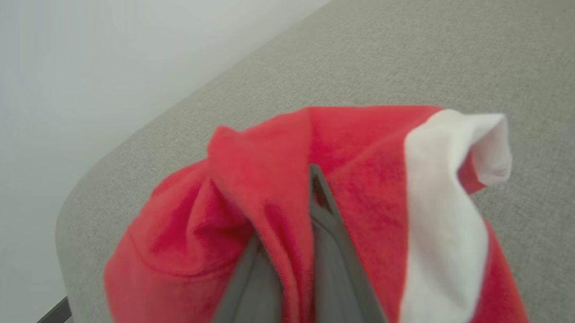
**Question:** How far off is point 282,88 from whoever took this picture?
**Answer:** 28.6cm

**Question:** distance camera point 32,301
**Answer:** 51.5cm

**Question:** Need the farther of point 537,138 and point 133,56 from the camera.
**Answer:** point 133,56

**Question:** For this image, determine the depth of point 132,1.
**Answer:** 45.9cm

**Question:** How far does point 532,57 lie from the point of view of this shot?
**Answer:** 23.2cm

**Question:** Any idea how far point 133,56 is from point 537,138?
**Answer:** 58.0cm

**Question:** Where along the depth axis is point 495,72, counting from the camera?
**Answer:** 23.1cm

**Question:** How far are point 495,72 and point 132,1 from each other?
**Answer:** 53.1cm

